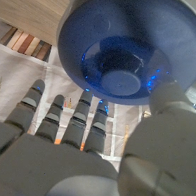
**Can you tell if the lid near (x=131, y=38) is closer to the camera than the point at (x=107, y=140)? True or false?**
True

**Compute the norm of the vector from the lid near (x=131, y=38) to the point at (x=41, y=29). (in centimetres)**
52.6 cm

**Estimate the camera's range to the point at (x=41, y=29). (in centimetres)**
55.9 cm

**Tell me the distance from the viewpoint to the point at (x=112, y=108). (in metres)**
0.769 m

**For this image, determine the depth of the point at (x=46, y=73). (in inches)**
24.1 in

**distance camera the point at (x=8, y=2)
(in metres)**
0.461 m

